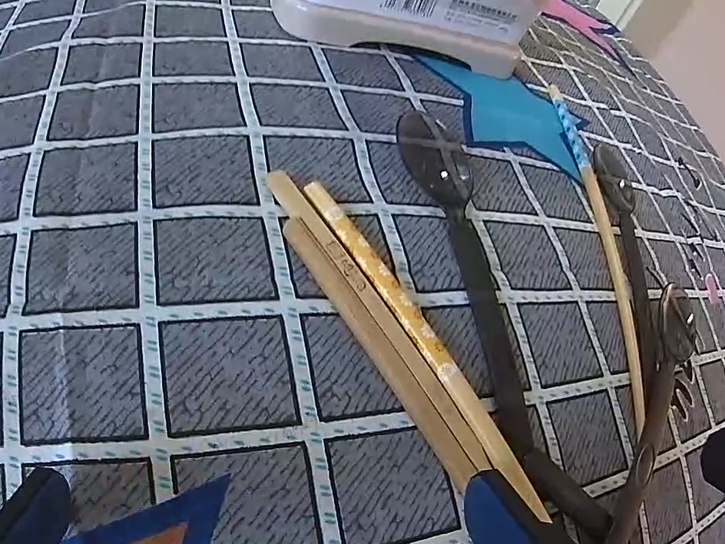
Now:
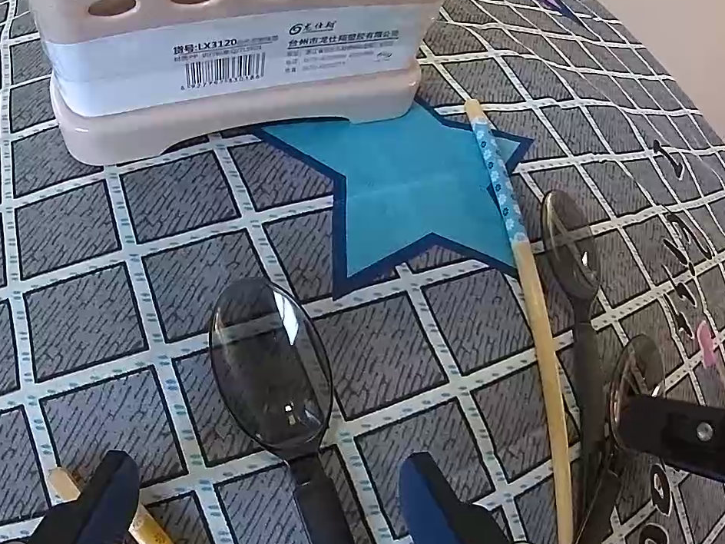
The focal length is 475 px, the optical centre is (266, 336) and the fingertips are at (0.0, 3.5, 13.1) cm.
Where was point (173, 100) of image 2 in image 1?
[372, 11]
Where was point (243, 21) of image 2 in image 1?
out of view
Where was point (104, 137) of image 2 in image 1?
[321, 18]
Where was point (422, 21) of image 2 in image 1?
[528, 20]
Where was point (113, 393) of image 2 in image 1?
[321, 146]
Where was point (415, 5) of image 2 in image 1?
[529, 1]
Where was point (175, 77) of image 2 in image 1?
out of view
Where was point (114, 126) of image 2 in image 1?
[330, 13]
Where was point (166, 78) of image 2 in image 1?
out of view
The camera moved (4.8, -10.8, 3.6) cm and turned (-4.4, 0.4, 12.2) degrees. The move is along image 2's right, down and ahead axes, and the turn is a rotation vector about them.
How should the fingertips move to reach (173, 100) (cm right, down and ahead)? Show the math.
In image 1: (372, 11)
Lens distortion: too large to triangulate
Estimated depth ≈ 15.0 cm
Right of the camera ≈ -3.2 cm
Down from the camera ≈ -8.3 cm
From the fingertips = (right, down, depth) − fingertips = (-3.2, -8.3, 15.0) − (0.0, 3.5, 13.1) = (-3.2, -11.8, 1.9) cm
Would closing now pinch that exact spot? no
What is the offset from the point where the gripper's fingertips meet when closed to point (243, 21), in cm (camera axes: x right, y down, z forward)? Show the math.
In image 1: out of view, so can't triangulate
Estimated depth ≈ 12.5 cm
Right of the camera ≈ -0.7 cm
Down from the camera ≈ -9.8 cm
From the fingertips = (right, down, depth) − fingertips = (-0.7, -9.8, 12.5) − (0.0, 3.5, 13.1) = (-0.7, -13.3, -0.6) cm
Would closing now pinch that exact spot? no
